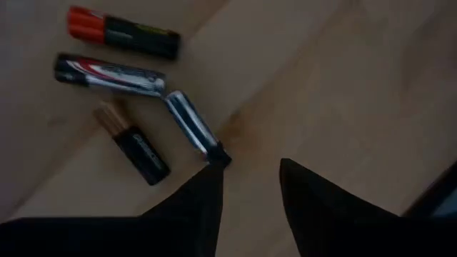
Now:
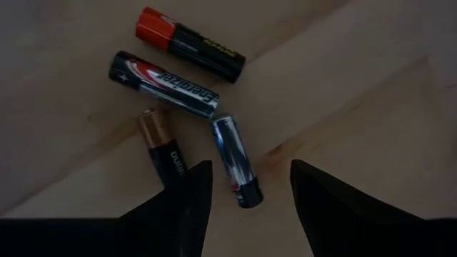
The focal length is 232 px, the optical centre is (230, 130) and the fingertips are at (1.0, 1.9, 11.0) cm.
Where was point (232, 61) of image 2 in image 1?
[167, 40]
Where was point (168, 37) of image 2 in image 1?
[100, 30]
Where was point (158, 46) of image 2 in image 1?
[95, 40]
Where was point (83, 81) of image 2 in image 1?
[36, 89]
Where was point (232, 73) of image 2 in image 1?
[170, 51]
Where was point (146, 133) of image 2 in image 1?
[107, 124]
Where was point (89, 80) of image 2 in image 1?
[41, 86]
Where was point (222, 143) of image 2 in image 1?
[180, 118]
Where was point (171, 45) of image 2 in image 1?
[107, 36]
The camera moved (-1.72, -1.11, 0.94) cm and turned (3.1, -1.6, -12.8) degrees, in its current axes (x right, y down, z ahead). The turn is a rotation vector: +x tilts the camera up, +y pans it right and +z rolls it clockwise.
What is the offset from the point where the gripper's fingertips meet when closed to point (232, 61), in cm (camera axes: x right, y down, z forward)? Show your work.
Match in image 1: (167, 40)
Lens distortion: small
Without the rotation = (167, 40) rotated by (-3.1, 1.6, 12.8) degrees = (195, 44)
Parallax in x = 195 - 232 = -37 px
Pixels from centre = 195 - 230 = -35 px
Depth = (focal length · move right - pixels from centre · move ahead) / parallax = (232 · (-1.72) - (-35) · 0.94) / (-37) = (-399.04 - (-32.9)) / (-37) = -366.14 / (-37) = 9.9 cm
Right of the camera = (x - centre x) · depth / focal length = (232 - 230) · 9.9 / 232 = 0.1 cm
Down from the camera = (y - centre y) · depth / focal length = (61 - 130) · 9.9 / 232 = -2.9 cm
Offset = (right, down, depth) - fingertips = (0.1, -2.9, 9.9) - (1.0, 1.9, 11.0) = (-0.9, -4.8, -1.1) cm
Is that point where the fingertips would close? no
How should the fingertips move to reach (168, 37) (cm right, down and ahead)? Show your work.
Match in image 1: (100, 30)
Lens distortion: small
Without the rotation = (100, 30) rotated by (-3.1, 1.6, 12.8) degrees = (134, 21)
Parallax in x = 134 - 168 = -34 px
Pixels from centre = 134 - 230 = -96 px
Depth = (focal length · move right - pixels from centre · move ahead) / parallax = (232 · (-1.72) - (-96) · 0.94) / (-34) = (-399.04 - (-90.24)) / (-34) = -308.8 / (-34) = 9.1 cm
Right of the camera = (x - centre x) · depth / focal length = (168 - 230) · 9.1 / 232 = -2.4 cm
Down from the camera = (y - centre y) · depth / focal length = (37 - 130) · 9.1 / 232 = -3.6 cm
Offset = (right, down, depth) - fingertips = (-2.4, -3.6, 9.1) - (1.0, 1.9, 11.0) = (-3.4, -5.5, -1.9) cm
Is that point where the fingertips would close? no
